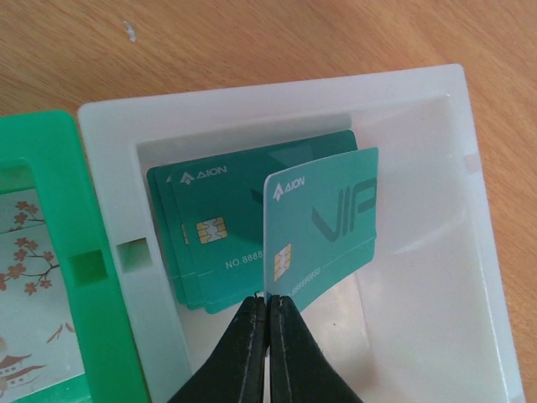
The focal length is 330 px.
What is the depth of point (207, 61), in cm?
16.0
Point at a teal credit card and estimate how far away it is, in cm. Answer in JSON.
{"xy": [320, 214], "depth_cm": 12.2}
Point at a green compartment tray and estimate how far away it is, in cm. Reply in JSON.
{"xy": [51, 167], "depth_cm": 6.9}
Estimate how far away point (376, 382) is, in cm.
18.5
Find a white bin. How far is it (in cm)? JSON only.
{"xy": [413, 329], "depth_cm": 15.2}
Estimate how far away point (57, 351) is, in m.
0.111
